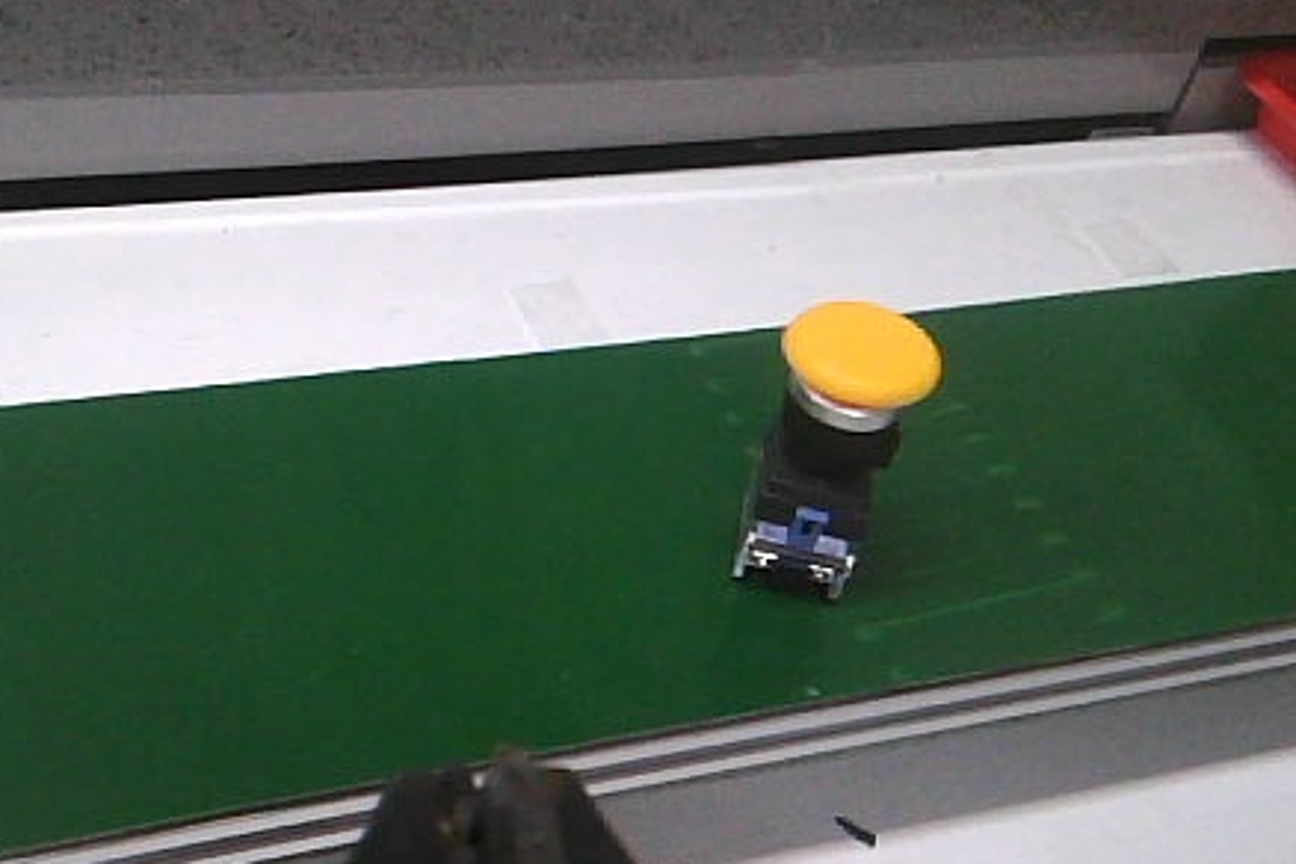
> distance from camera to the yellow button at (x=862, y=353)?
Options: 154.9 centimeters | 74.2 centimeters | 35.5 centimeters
35.5 centimeters
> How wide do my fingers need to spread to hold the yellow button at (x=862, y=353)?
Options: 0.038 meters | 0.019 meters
0.038 meters
